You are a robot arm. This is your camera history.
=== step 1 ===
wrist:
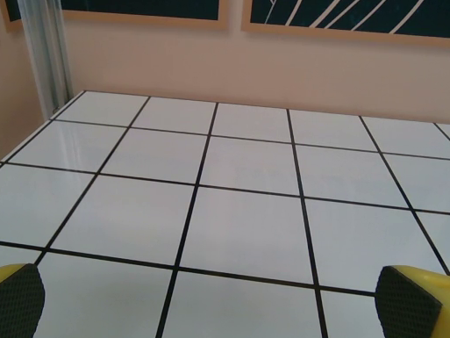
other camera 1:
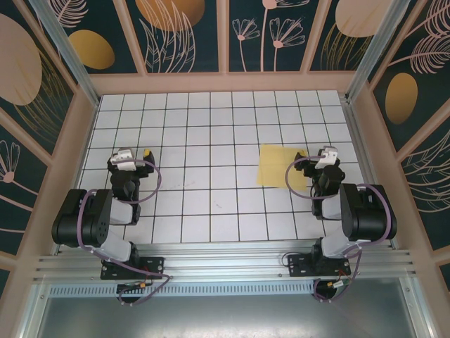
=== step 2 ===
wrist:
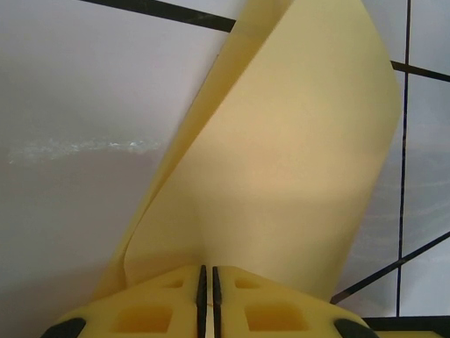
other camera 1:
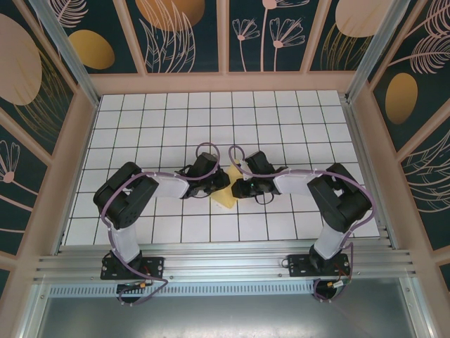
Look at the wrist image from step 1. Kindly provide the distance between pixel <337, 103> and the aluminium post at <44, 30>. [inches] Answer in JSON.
{"estimate_in": 16.1}

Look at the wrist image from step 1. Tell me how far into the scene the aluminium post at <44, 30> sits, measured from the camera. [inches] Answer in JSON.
{"estimate_in": 17.1}

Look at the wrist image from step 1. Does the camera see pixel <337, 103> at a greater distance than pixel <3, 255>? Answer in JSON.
{"estimate": true}

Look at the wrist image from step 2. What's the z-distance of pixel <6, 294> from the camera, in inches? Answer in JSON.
{"estimate_in": 2.6}

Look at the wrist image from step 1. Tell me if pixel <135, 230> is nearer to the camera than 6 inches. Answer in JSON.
{"estimate": false}

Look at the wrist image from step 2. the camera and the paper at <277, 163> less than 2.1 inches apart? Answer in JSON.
{"estimate": false}

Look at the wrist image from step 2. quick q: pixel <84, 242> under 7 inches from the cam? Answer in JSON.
{"estimate": true}

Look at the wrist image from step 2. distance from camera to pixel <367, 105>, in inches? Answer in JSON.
{"estimate_in": 5.9}

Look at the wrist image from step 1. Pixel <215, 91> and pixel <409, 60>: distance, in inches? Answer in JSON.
{"estimate_in": 10.1}

